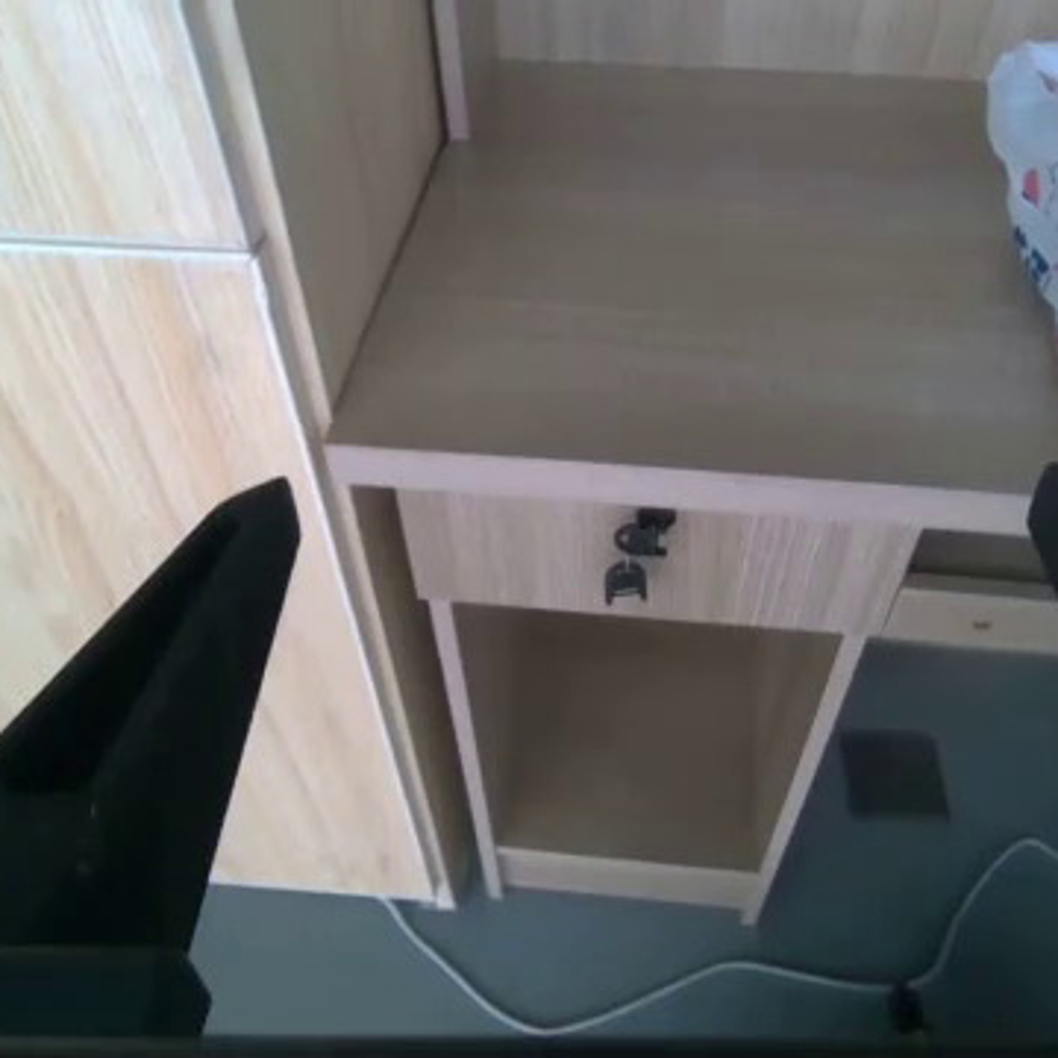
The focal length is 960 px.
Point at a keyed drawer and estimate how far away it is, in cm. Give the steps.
Position in the image: (762, 571)
Edge pixels: (409, 547), (899, 580)
Apparent size = sqrt((899 - 409)^2 + (580 - 547)^2) = 491 px
Real size ≈ 29.2 cm
Depth = focal length * real size / apparent size = 960 * 29.2 / 491 = 57.1 cm
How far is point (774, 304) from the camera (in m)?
0.581
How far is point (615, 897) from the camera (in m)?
1.079
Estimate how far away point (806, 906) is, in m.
1.072
